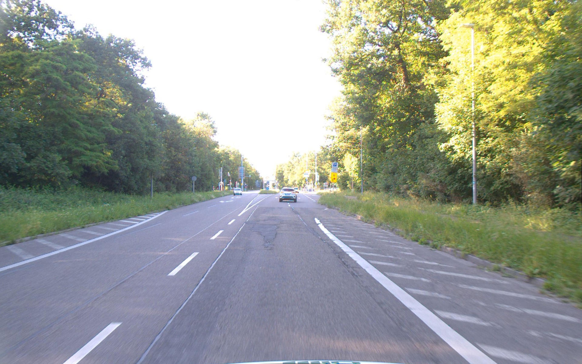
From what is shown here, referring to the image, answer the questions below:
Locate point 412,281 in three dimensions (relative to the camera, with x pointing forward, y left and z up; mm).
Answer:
(8491, -2020, -1694)

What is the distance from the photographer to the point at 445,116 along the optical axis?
24.1 metres

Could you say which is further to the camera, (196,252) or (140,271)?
(196,252)

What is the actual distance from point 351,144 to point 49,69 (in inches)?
1508

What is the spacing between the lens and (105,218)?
24.6 m

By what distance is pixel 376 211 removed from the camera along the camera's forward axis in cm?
2327

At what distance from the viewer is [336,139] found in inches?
2590

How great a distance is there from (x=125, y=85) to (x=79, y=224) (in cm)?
2700

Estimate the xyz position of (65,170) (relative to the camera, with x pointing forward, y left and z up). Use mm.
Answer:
(33494, 15730, 551)

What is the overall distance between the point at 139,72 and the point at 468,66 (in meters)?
35.4

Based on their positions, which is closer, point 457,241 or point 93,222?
point 457,241

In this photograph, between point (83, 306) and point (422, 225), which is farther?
point (422, 225)

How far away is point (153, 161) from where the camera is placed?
53901 mm

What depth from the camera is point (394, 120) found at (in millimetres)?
35718

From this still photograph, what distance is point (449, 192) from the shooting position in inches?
1078

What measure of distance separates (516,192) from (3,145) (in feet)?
92.7

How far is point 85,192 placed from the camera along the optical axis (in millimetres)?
37890

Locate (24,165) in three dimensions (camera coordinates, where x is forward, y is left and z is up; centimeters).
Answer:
(2884, 1601, 76)

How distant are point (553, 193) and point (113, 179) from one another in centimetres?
3775

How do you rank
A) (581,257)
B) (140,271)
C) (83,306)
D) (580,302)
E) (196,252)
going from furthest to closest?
(196,252) > (140,271) > (581,257) > (580,302) > (83,306)

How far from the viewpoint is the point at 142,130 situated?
46.8 m

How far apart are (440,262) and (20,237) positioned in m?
13.5

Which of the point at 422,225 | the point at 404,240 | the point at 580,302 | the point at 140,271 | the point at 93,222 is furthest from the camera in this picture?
the point at 93,222
